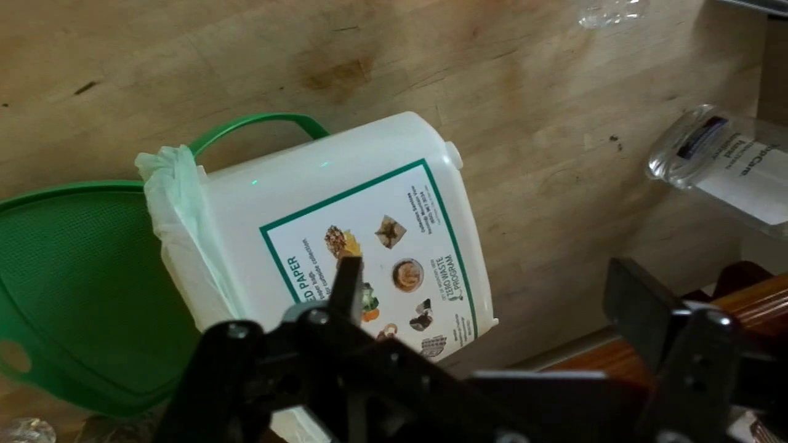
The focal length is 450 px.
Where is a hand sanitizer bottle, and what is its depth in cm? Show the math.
Position in the image: (732, 167)
Edge pixels: (716, 198), (750, 119)
Size in pixels = sqrt((750 - 716)^2 + (198 - 119)^2) = 86 px
Actual size ≈ 8.5 cm
Distance = focal length * actual size / size in pixels = 450 * 8.5 / 86 = 44.5 cm
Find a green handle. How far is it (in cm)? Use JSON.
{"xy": [265, 117], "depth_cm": 37.6}
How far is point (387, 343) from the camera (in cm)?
9.7
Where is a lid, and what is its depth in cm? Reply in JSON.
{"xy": [92, 283], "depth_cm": 45.4}
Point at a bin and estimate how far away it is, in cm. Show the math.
Position in the image: (320, 167)
Edge pixels: (169, 273), (476, 228)
Size in pixels = sqrt((476 - 169)^2 + (273 - 228)^2) = 310 px
Actual size ≈ 21.0 cm
Distance = focal length * actual size / size in pixels = 450 * 21.0 / 310 = 30.5 cm
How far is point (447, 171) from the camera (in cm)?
32.0
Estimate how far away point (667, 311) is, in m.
0.125
